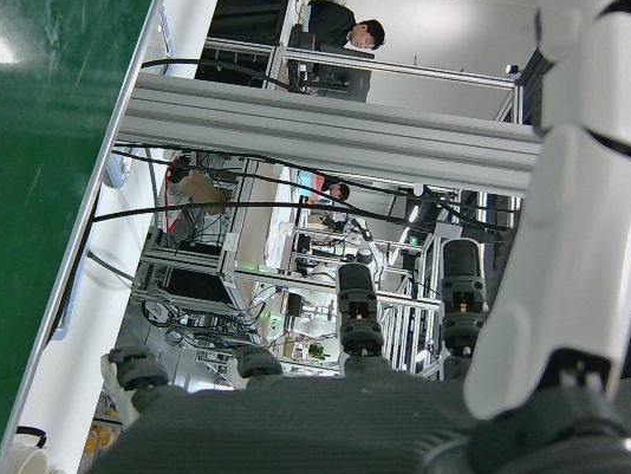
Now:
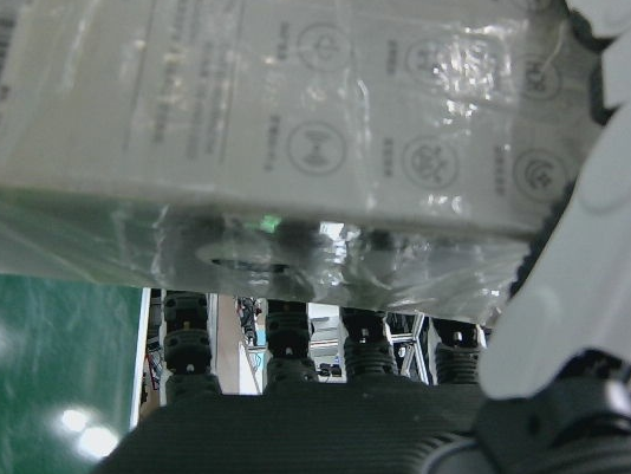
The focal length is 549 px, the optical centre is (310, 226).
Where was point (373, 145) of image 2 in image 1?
out of view
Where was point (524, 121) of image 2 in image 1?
out of view
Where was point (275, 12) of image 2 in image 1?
out of view
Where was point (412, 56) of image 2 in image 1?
out of view
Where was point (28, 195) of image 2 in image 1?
out of view
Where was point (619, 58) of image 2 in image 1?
moved
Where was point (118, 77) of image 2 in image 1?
out of view
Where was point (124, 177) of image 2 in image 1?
out of view
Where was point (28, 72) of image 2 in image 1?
out of view
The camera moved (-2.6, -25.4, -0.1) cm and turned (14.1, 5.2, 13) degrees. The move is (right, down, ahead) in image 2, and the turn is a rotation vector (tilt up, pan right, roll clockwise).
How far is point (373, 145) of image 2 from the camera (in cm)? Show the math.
Match in image 1: out of view, so can't triangulate
Depth ≈ 9.8 cm
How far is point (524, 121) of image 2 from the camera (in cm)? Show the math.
Match in image 1: out of view, so can't triangulate
Depth ≈ 10.3 cm
